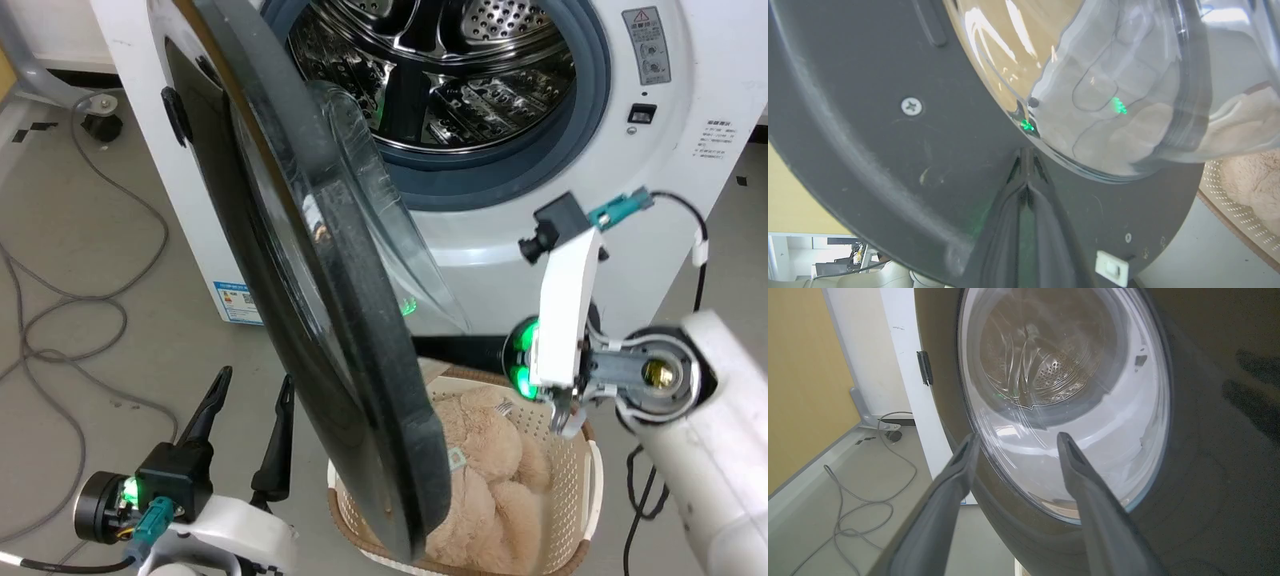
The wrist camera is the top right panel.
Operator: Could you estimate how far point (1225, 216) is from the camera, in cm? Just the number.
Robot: 29.7
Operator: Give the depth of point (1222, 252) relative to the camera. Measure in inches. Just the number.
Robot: 15.6
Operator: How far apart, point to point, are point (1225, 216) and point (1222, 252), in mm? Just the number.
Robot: 188
